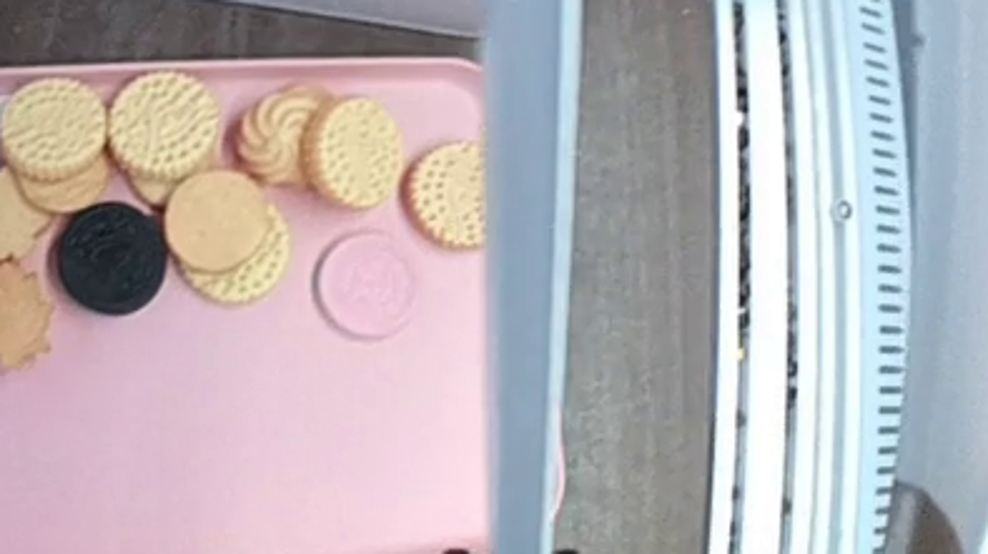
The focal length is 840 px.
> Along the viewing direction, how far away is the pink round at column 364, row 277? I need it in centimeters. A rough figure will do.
35
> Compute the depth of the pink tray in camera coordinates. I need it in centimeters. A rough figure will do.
31
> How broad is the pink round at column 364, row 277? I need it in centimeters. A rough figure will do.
4
